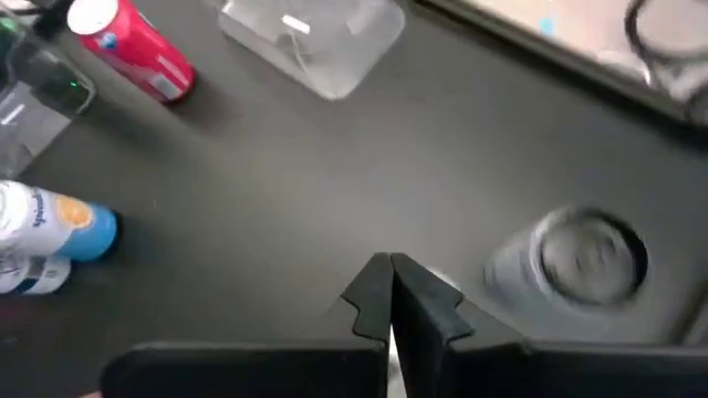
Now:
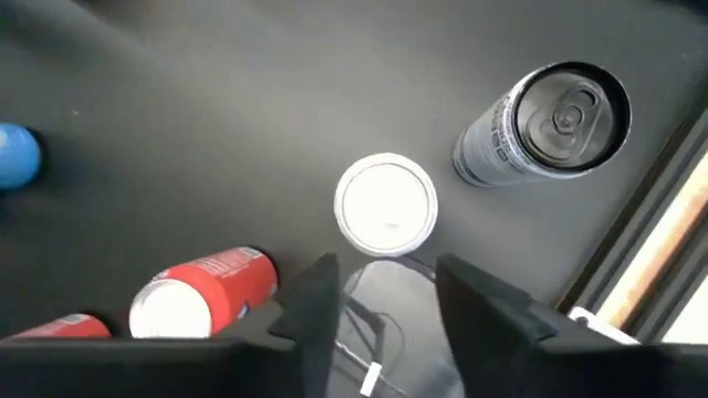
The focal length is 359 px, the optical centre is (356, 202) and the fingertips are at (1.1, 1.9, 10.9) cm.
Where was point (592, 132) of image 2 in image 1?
[613, 272]
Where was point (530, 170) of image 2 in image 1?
[552, 299]
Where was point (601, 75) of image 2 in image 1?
[618, 225]
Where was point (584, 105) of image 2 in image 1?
[604, 249]
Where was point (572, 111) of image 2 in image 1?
[593, 252]
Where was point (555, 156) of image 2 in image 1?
[578, 289]
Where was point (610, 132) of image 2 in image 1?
[630, 273]
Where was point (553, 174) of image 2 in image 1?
[574, 305]
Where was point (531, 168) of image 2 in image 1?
[553, 297]
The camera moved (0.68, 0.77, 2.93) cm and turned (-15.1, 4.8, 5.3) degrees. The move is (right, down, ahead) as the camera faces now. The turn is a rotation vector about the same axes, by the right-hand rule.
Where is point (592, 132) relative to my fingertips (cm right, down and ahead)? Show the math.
Match in image 1: (613, 272)
Lens distortion: small
With the camera's turn undone = (613, 272) rotated by (15.1, -4.8, -5.3) degrees = (569, 154)
Disparity in x = 569 - 592 = -23 px
Pixels from centre = 569 - 356 = 213 px
Depth = (focal length * move right - pixels from centre * move ahead) / disparity = (359 * 0.68 - 213 * 2.93) / (-23) = (244.12 - 624.09) / (-23) = -379.97 / (-23) = 16.5 cm
Right of the camera ≈ 11.0 cm
Down from the camera ≈ -3.3 cm
Offset = (right, down, depth) - fingertips = (11.0, -3.3, 16.5) - (1.1, 1.9, 10.9) = (9.9, -5.2, 5.6) cm
Is that point where the fingertips would close? no
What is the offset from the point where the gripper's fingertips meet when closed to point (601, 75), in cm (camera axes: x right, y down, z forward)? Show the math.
Match in image 1: (618, 225)
Lens distortion: small
With the camera's turn undone = (618, 225) rotated by (15.1, -4.8, -5.3) degrees = (577, 108)
Disparity in y = 108 - 75 = 33 px
Pixels from centre = 108 - 202 = -94 px
Depth = (focal length * move down - pixels from centre * move ahead) / disparity = (359 * 0.77 - (-94) * 2.93) / 33 = (276.43 - (-275.42)) / 33 = 551.85 / 33 = 16.7 cm
Right of the camera = (x - centre x) * depth / focal length = (601 - 356) * 16.7 / 359 = 11.4 cm
Down from the camera = (y - centre y) * depth / focal length = (75 - 202) * 16.7 / 359 = -5.9 cm
Offset = (right, down, depth) - fingertips = (11.4, -5.9, 16.7) - (1.1, 1.9, 10.9) = (10.3, -7.8, 5.8) cm
Is that point where the fingertips would close? no
